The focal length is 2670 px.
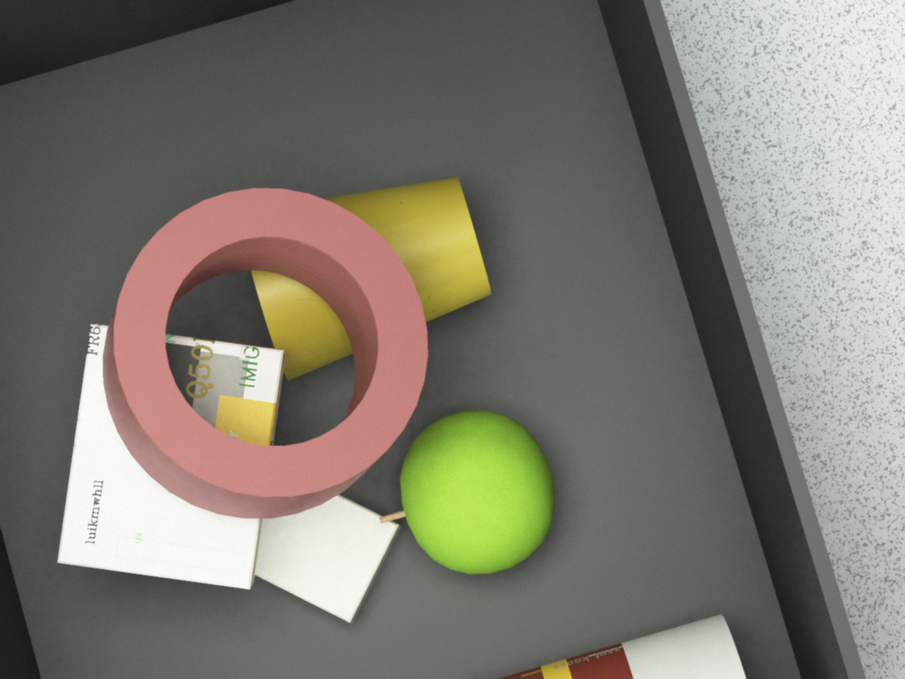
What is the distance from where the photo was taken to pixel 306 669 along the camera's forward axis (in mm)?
1058

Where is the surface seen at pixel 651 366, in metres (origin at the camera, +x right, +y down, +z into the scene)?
(0.080, 0.011, 1.066)

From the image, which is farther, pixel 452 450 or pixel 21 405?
pixel 21 405

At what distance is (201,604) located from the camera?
1.06 meters

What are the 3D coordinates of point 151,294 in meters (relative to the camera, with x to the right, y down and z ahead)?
(-0.106, -0.016, 0.938)

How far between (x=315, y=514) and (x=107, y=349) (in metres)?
0.13

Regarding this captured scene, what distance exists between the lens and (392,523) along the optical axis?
3.421ft

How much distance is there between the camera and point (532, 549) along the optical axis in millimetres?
1022

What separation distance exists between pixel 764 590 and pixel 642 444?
0.07 m

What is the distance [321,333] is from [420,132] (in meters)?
0.11

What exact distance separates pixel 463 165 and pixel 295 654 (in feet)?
0.68

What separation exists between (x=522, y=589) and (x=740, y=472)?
0.321 feet

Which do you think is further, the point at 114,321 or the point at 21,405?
the point at 21,405

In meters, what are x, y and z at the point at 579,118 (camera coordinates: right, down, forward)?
(0.051, -0.089, 1.078)

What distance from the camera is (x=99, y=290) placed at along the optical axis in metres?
1.08

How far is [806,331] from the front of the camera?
3.508ft

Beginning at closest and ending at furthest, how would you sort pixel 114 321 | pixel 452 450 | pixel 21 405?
pixel 114 321 < pixel 452 450 < pixel 21 405

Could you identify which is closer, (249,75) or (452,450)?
(452,450)

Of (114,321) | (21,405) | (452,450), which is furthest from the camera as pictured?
(21,405)

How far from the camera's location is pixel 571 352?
1068 millimetres

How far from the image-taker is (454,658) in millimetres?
1056

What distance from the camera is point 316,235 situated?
3.134 feet

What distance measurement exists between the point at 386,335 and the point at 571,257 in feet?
0.47
